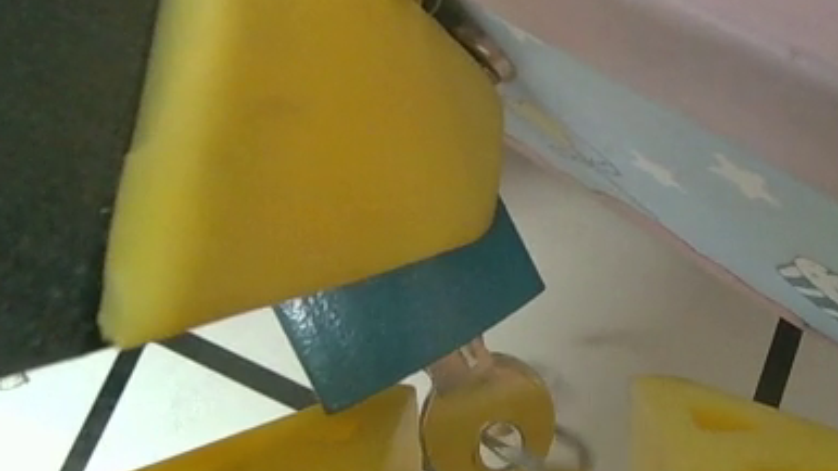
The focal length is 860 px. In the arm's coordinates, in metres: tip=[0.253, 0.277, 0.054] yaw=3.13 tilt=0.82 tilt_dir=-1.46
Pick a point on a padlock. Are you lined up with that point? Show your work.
Padlock: at (424, 324)
Spot straight below the gripper: (560, 423)
Error right in the picture ≈ -0.008 m
Error up in the picture ≈ 0.009 m
Picture right, in the arm's axes = (cos(yaw), sin(yaw)) = (cos(3.13), sin(3.13)) = (-1.000, 0.012)
Picture up, in the arm's axes = (-sin(yaw), cos(yaw)) = (-0.012, -1.000)
Move = error right · picture right + error up · picture up = -0.008 · (-1.000, 0.012) + 0.009 · (-0.012, -1.000) = (0.008, -0.009) m
Target = tip + move = (0.253, 0.277) + (0.008, -0.009) = (0.261, 0.268) m
Length of the move = √(0.008² + (-0.009)²) = 0.012 m
Lined up (within 0.02 m)? 0.012 < 0.02, so yes
